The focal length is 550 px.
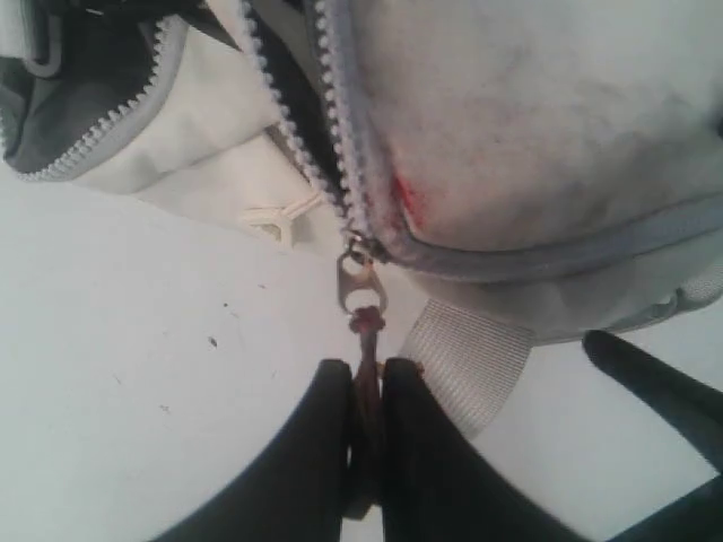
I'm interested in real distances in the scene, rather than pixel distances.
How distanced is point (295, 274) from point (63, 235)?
0.10 m

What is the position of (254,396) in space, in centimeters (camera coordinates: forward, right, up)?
(26.5, -5.0, -7.2)

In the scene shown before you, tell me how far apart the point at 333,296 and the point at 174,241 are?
0.08 meters

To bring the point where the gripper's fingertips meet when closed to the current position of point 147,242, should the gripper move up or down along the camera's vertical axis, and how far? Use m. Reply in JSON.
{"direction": "up", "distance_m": 0.033}

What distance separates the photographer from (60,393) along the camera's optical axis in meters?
0.24

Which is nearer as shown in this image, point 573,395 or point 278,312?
point 278,312

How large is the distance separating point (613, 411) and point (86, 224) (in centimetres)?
31.0

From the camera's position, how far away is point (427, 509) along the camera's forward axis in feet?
0.22

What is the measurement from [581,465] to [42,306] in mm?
305

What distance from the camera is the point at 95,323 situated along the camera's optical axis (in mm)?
237

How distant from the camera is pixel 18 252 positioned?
224mm

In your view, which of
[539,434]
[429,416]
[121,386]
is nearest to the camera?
[429,416]

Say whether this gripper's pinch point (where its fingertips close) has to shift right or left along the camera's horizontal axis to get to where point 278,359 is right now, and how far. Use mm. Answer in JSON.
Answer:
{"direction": "left", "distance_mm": 41}

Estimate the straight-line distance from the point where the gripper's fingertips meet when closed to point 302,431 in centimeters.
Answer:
3.6

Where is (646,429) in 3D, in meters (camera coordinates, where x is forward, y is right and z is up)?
(0.355, 0.181, -0.116)

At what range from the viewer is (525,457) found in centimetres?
32.3

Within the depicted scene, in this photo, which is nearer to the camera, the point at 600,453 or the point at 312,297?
the point at 312,297

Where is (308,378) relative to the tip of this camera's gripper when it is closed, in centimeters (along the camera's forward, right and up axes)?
(15.3, -2.7, -3.3)

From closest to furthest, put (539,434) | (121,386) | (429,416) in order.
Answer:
(429,416)
(121,386)
(539,434)

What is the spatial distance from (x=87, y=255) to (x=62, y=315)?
1.06 inches

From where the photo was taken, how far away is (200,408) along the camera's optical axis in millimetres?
257

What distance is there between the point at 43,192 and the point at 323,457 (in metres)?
0.20

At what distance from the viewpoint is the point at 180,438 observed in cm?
25.6

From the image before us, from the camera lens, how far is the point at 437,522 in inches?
2.52

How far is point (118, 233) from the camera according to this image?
0.769ft

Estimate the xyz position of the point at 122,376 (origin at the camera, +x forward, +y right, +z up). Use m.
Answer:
(0.243, -0.103, -0.057)

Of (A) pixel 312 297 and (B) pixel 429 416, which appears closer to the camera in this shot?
(B) pixel 429 416
